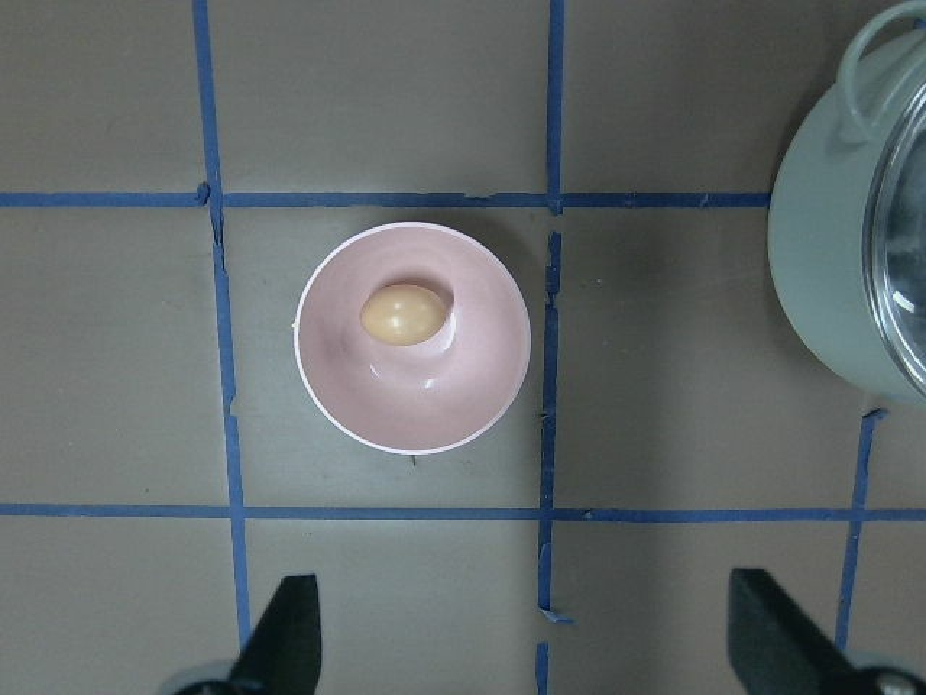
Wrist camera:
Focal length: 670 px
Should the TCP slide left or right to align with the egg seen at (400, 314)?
left
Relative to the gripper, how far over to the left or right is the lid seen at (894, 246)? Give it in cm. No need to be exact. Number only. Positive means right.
21
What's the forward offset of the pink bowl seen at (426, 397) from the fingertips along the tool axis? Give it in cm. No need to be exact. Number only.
32
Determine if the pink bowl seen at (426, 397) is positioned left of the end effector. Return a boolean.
True
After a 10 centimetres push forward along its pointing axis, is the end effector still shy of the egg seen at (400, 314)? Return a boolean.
True
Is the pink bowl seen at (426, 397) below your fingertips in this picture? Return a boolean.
False
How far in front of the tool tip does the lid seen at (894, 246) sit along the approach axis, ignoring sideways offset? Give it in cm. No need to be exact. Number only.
21
